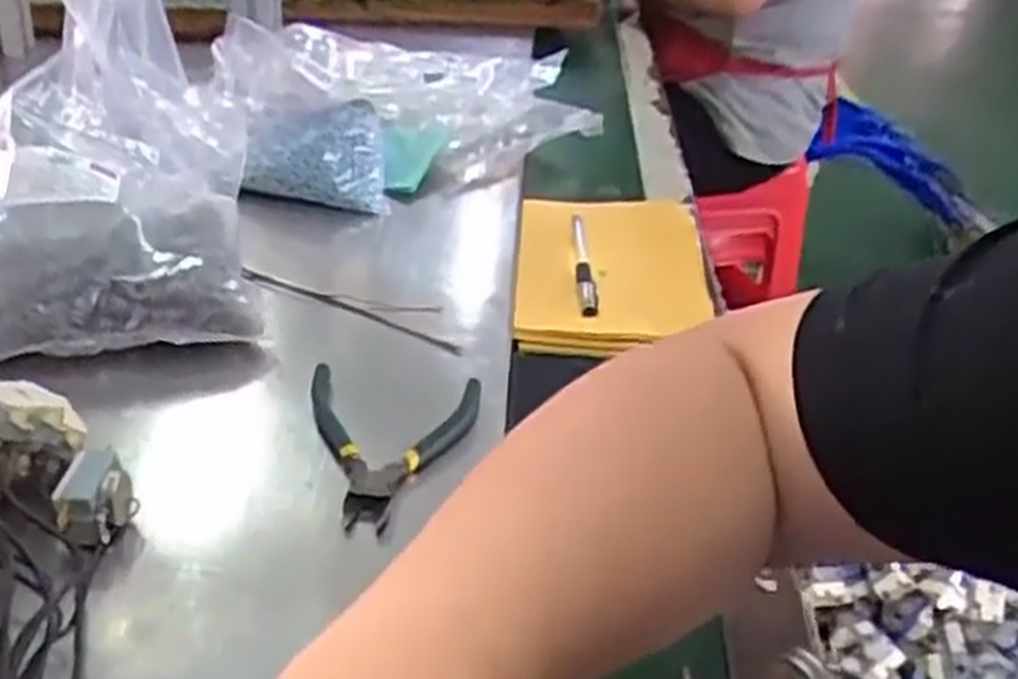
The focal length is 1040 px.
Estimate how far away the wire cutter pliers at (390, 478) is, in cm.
50.7
